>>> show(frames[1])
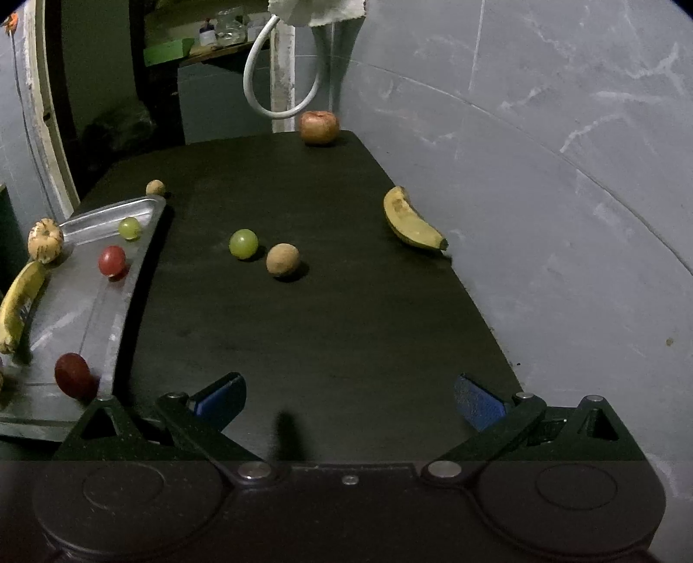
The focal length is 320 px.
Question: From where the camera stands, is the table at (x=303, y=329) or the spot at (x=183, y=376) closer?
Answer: The spot at (x=183, y=376).

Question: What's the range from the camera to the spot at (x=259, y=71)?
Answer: 36.1 in.

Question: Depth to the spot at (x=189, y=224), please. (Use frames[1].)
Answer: 12.6 in.

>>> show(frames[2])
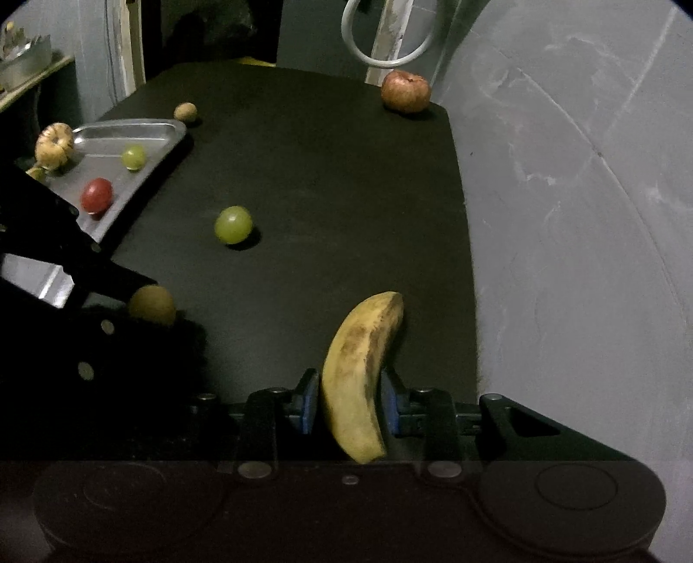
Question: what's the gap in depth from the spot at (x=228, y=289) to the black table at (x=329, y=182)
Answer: 2.9 in.

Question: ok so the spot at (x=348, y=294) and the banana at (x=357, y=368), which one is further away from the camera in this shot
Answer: The spot at (x=348, y=294).

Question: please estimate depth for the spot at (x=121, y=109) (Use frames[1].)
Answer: 47.1 in.

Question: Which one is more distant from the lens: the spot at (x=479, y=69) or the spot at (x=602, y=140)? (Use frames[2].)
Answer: The spot at (x=479, y=69).

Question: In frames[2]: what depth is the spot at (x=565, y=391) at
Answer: 4.8 in.

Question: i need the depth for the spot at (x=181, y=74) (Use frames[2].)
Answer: 14.8 in.

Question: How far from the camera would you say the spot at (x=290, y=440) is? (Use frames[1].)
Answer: 6.8 in.

